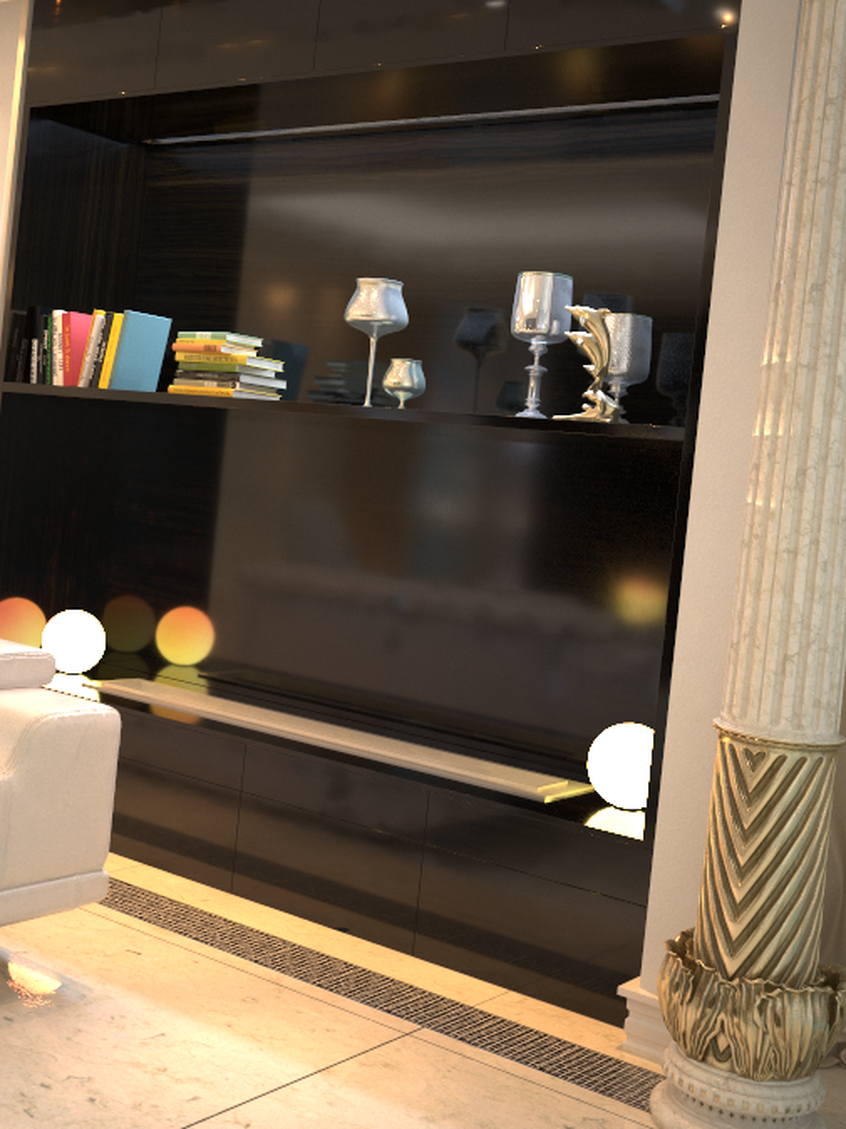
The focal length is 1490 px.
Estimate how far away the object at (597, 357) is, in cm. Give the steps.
Opposite edges: (594, 307), (587, 420)
True size ≈ 28.5 cm
Size in pixels = √((594 - 587)² + (420 - 307)²) = 113 px
Distance = focal length × true size / size in pixels = 1490 × 28.5 / 113 = 375.8 cm
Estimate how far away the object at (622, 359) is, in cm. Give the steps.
Opposite edges: (626, 313), (619, 418)
True size ≈ 28.1 cm
Size in pixels = √((626 - 619)² + (418 - 313)²) = 105 px
Distance = focal length × true size / size in pixels = 1490 × 28.1 / 105 = 398.8 cm
